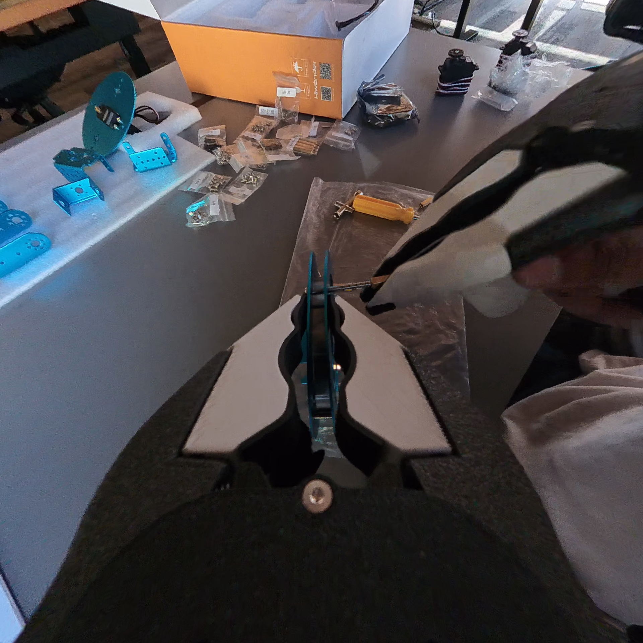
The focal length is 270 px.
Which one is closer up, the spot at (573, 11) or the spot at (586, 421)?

the spot at (586, 421)

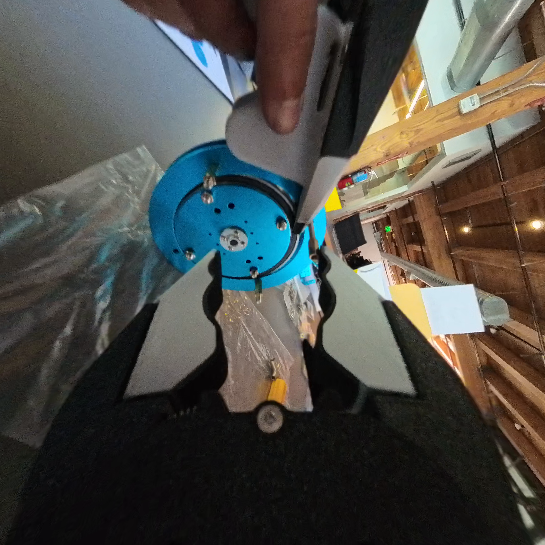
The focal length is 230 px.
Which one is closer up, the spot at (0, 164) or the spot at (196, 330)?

the spot at (196, 330)

